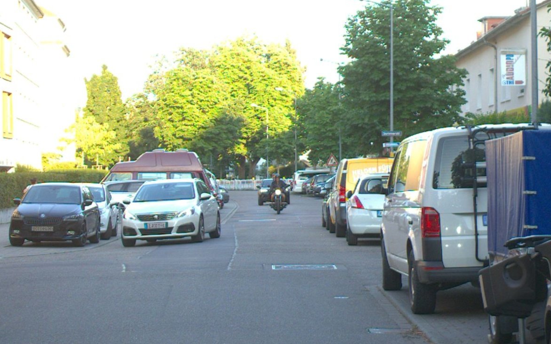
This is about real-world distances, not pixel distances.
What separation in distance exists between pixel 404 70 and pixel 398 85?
0.71 m

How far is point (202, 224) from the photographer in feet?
118

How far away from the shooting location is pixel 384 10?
225 ft

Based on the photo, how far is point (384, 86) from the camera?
7014 cm

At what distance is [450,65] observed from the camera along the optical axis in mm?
69445

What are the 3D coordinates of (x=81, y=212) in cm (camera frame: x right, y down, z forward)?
(-445, 92, 3704)

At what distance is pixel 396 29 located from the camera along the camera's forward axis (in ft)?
225

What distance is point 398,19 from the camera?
6972 centimetres

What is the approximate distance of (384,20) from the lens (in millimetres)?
68814

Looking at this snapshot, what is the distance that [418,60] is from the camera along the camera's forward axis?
67.3m

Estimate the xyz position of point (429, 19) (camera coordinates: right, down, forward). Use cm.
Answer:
(662, -653, 6954)

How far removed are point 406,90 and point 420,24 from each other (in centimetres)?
288

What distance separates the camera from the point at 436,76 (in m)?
67.0

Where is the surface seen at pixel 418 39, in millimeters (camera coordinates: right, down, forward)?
(5931, -5457, 66882)
